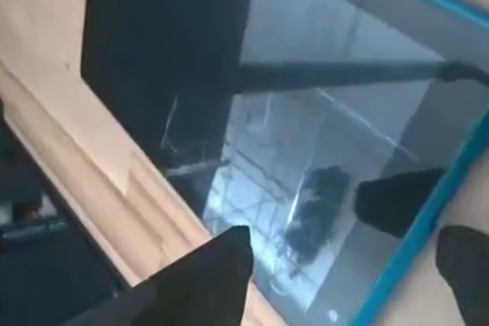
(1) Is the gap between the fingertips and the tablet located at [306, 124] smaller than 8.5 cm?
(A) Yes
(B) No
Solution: (A)
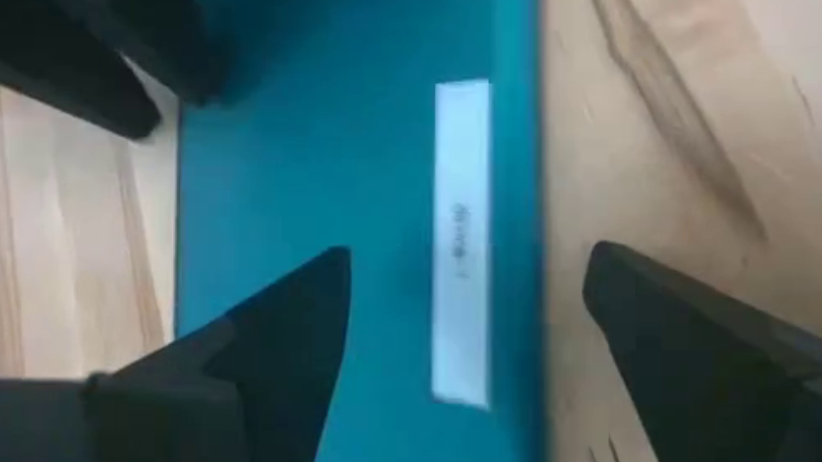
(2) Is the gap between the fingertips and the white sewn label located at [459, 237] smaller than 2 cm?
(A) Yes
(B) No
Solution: (A)
